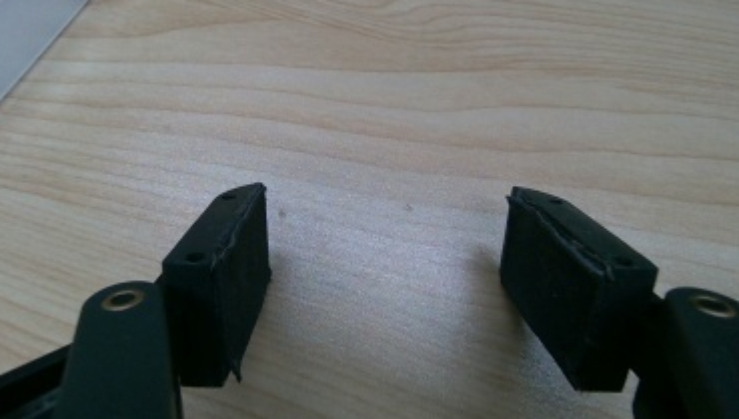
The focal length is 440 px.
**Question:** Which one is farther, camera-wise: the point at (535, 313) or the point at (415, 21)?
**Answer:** The point at (415, 21)

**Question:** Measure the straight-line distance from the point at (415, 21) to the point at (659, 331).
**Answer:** 12.4 cm

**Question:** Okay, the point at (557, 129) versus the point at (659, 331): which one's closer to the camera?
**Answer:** The point at (659, 331)

